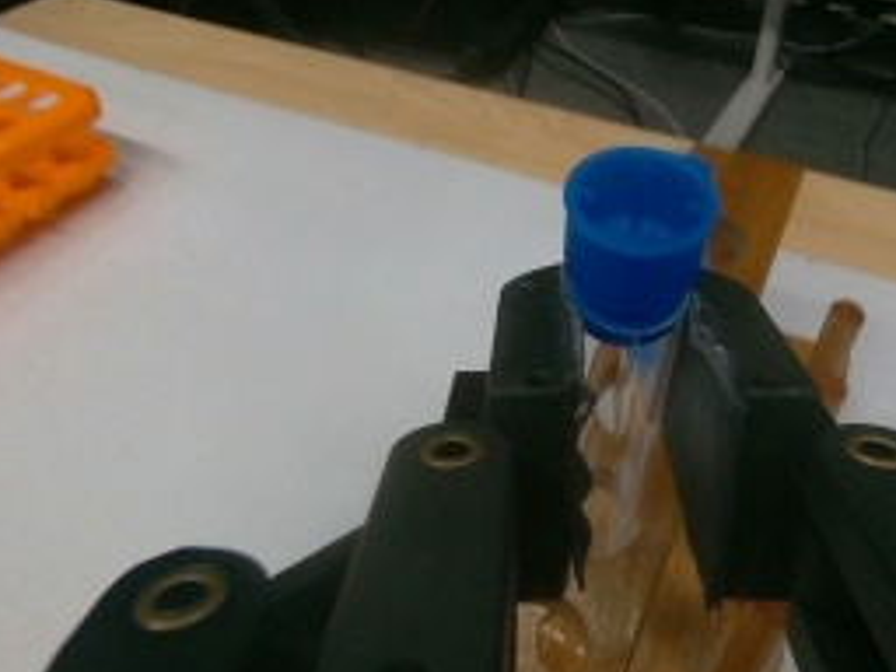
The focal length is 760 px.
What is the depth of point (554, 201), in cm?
36.1
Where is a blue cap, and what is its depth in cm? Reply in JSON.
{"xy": [642, 190], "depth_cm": 7.5}
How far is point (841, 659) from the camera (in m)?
0.07
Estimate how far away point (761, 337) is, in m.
0.08
